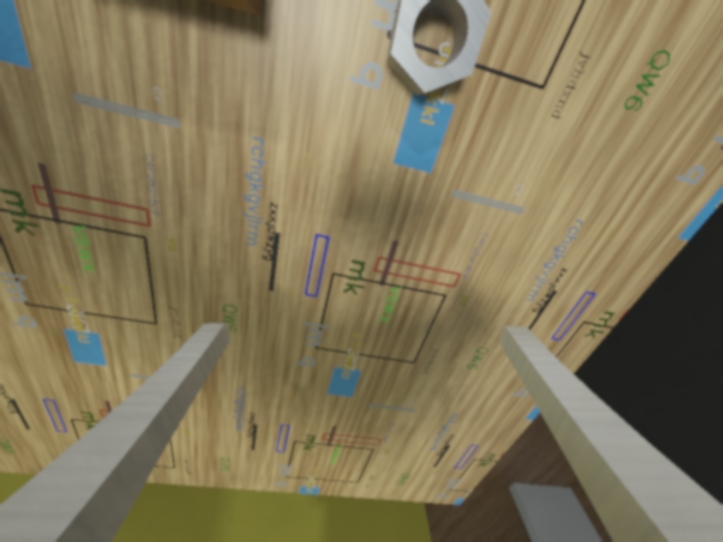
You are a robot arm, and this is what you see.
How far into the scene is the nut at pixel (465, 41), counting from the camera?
about 105mm
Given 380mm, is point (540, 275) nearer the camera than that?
yes
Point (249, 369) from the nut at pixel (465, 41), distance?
about 221mm
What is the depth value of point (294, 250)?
about 161mm
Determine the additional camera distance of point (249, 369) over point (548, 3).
about 93mm
